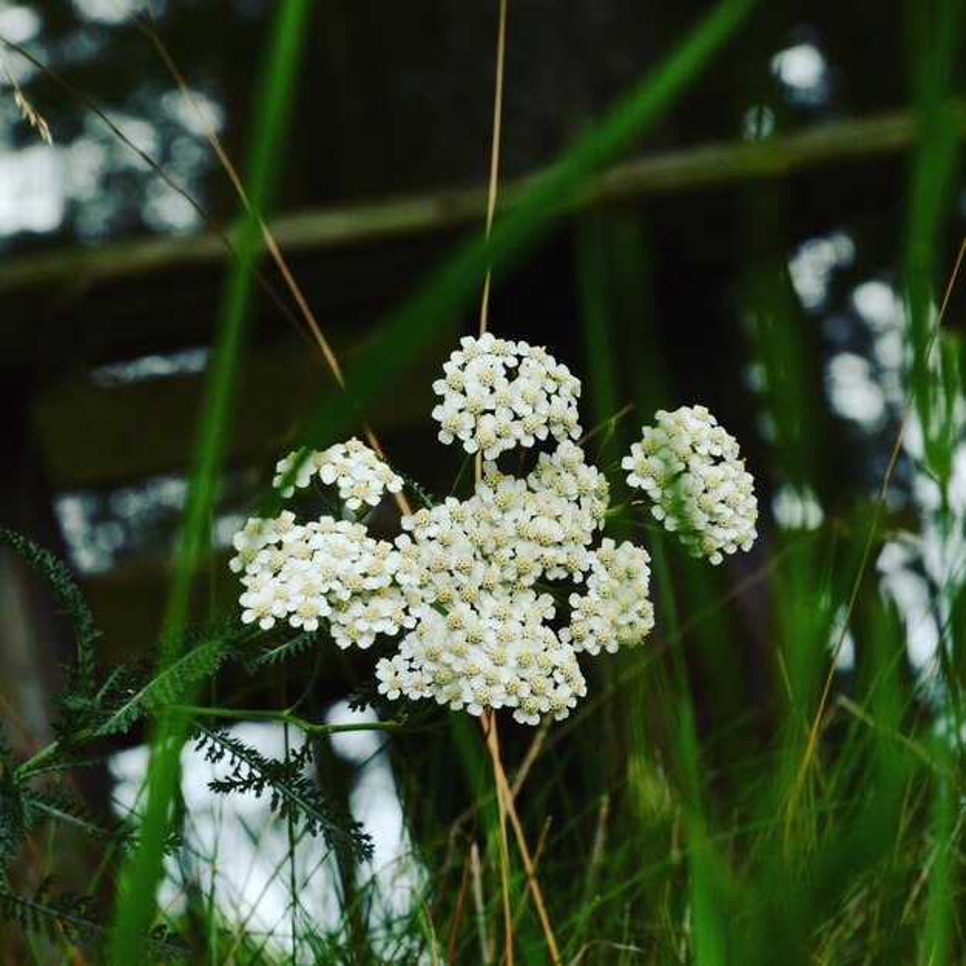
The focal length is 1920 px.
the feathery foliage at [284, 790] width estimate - 1.2 cm
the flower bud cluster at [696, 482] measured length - 2.6 cm
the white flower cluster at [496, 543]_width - 8.2 cm
